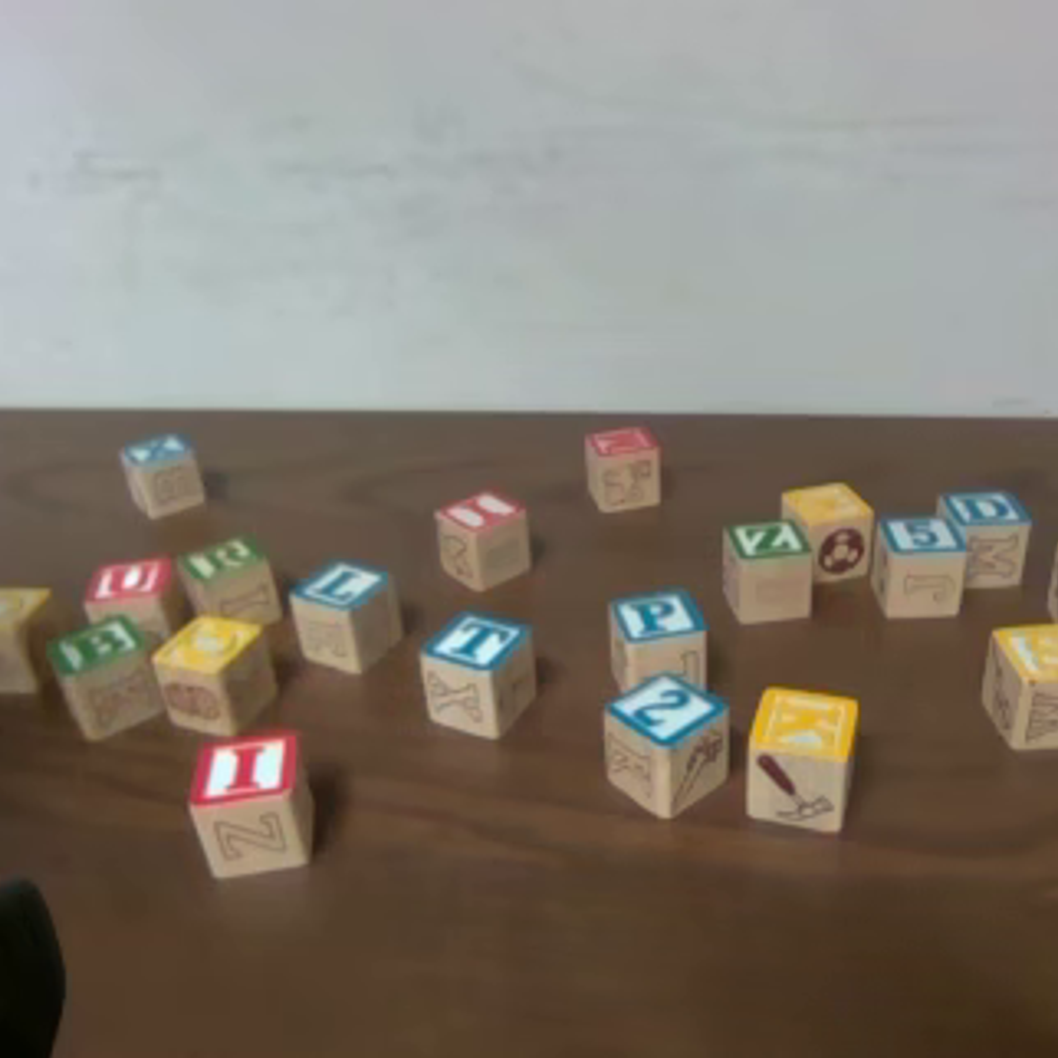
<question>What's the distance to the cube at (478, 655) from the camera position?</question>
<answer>15 in</answer>
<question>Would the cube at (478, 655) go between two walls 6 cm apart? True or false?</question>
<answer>True</answer>
